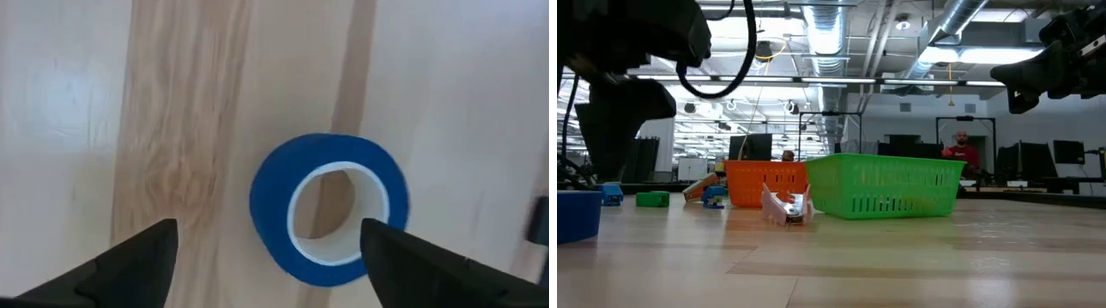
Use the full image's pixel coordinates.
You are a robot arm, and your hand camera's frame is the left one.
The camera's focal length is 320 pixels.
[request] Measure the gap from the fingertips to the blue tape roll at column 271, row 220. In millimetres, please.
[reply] About 17 mm straight-line.
